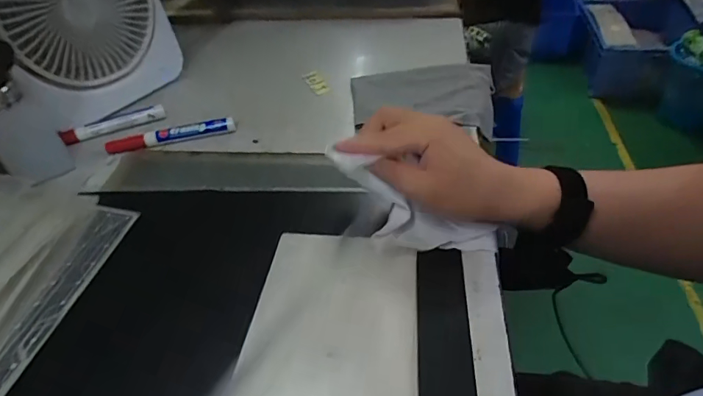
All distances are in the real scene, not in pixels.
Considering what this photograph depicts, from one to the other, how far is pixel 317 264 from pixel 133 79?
385 mm

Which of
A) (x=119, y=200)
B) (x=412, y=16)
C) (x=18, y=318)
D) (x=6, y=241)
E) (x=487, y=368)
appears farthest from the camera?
(x=412, y=16)

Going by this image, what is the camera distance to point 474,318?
0.318 m

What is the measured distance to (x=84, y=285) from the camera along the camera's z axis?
34.3cm

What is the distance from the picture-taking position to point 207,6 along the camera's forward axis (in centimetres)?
75.3

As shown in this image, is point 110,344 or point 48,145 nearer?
point 48,145

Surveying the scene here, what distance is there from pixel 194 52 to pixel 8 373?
2.088ft

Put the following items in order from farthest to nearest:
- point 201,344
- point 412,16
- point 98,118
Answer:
point 412,16, point 201,344, point 98,118

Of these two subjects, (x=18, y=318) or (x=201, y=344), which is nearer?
(x=18, y=318)

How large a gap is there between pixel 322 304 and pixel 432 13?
56.4cm

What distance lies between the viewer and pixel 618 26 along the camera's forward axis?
243.0 centimetres

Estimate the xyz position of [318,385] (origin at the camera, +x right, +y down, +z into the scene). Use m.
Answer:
(-0.021, 0.119, 0.282)

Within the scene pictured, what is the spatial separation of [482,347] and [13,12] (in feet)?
1.765

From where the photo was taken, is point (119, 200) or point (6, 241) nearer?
point (6, 241)

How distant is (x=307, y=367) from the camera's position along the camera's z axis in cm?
28.8

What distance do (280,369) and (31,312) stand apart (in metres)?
0.195

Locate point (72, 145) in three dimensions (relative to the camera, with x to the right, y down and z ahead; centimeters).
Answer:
(-31.9, -6.0, 50.7)

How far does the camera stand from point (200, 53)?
31.36 inches

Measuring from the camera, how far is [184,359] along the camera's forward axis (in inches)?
23.30

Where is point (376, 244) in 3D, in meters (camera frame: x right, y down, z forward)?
(0.020, 0.037, 0.358)

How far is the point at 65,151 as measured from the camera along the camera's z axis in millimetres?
486

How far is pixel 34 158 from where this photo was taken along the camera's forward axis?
447 mm

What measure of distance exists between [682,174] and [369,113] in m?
0.307
